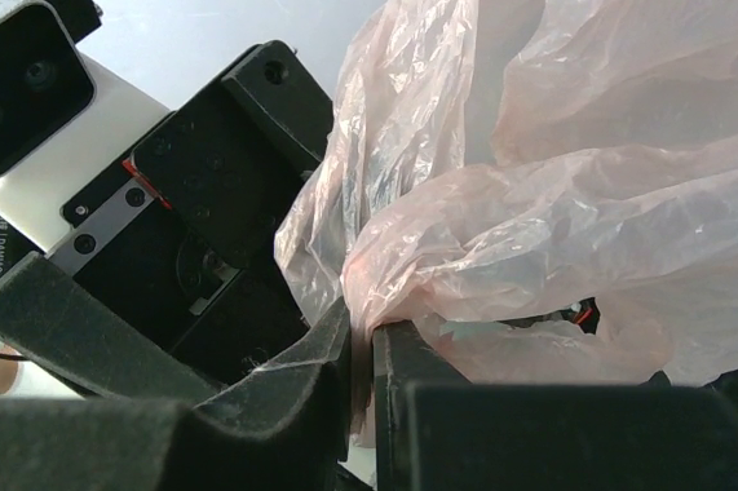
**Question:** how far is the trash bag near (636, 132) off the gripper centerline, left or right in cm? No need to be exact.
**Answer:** right by 7 centimeters

